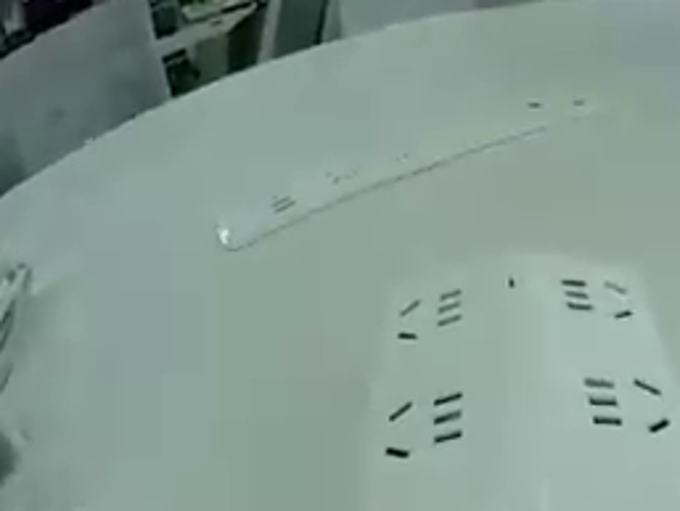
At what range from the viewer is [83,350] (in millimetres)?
282

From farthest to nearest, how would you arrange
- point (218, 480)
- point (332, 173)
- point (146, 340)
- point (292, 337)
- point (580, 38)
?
point (580, 38) > point (332, 173) > point (146, 340) > point (292, 337) > point (218, 480)

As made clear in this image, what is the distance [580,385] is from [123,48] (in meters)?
0.981

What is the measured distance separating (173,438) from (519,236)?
0.577 feet

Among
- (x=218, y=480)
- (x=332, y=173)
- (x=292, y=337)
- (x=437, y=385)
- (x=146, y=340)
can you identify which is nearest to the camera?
(x=437, y=385)

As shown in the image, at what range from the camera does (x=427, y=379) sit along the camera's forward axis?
0.507 feet

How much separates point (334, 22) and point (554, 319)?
8.280 feet

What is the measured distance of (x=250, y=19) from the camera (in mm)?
1803

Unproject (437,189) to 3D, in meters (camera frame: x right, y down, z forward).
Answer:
(0.054, -0.038, 0.316)

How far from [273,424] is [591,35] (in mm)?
645

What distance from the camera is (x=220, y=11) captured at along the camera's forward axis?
4.263 m

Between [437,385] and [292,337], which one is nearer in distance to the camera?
[437,385]

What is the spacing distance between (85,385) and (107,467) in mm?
64

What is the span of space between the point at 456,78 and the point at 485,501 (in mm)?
474

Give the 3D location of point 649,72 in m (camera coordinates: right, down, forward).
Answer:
(0.275, -0.190, 0.461)

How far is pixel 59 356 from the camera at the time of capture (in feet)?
0.945

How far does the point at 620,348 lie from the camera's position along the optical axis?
0.144m

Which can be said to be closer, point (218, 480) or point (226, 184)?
point (218, 480)

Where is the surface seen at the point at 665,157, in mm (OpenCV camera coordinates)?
(191, -68, 298)

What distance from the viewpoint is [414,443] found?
13.7cm

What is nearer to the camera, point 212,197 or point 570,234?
point 570,234

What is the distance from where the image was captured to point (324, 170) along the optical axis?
15.01 inches

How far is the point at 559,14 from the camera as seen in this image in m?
0.807
